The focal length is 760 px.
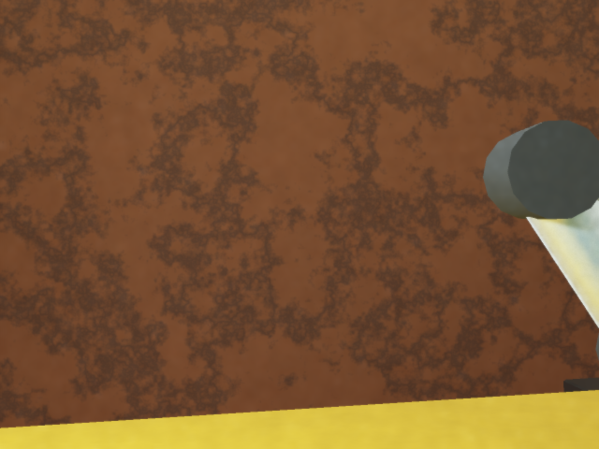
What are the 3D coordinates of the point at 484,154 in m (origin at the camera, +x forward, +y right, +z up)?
(2.551, 0.624, 0.236)

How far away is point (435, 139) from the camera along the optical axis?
253.5 cm

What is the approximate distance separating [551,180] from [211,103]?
1.996 metres

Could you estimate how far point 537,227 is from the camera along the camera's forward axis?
1.958 ft

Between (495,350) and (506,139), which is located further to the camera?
(495,350)

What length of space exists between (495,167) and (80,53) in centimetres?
207.7

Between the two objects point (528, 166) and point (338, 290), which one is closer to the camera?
point (528, 166)

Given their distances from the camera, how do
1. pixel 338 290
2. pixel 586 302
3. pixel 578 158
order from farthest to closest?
pixel 338 290 → pixel 586 302 → pixel 578 158

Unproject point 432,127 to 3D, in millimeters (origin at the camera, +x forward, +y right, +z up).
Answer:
(2533, 448, 325)

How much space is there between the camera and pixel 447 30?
2.534 meters

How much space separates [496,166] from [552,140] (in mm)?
53

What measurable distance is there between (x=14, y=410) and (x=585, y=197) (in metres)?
2.259

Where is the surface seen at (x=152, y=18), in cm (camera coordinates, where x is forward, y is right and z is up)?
(244.5, -47.7, 66.8)

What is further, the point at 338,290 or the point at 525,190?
the point at 338,290

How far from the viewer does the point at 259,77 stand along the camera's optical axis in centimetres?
247.9

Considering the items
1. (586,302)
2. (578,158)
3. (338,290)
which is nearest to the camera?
(578,158)

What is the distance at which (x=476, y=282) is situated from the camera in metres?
2.554

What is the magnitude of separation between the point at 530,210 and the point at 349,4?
2070 millimetres

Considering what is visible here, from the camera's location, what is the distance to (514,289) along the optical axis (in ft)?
8.418

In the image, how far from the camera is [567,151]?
1.841ft

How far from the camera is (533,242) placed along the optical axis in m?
2.570

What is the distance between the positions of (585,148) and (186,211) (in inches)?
78.28

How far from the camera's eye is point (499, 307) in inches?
100.86
